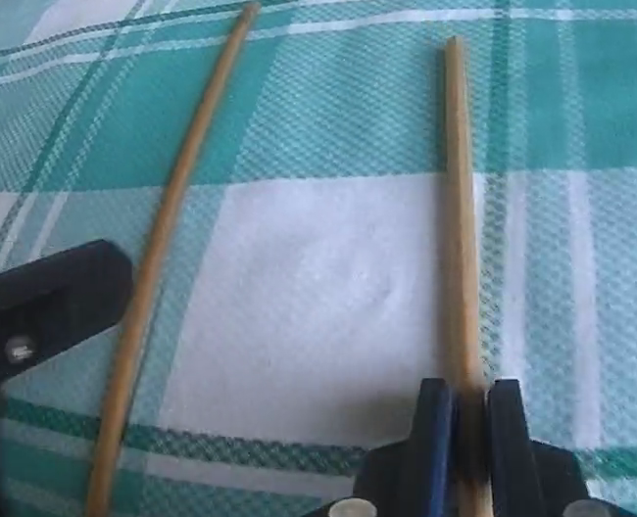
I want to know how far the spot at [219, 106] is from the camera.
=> 20.3 cm
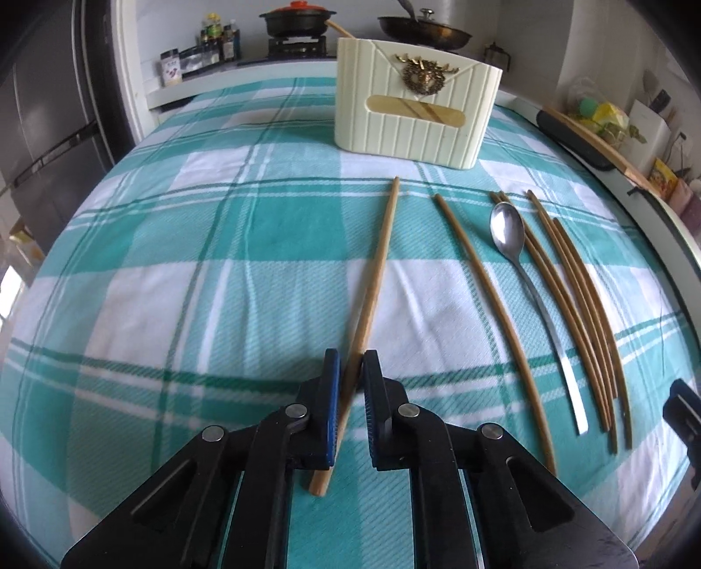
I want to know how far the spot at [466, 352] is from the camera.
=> 13.2 cm
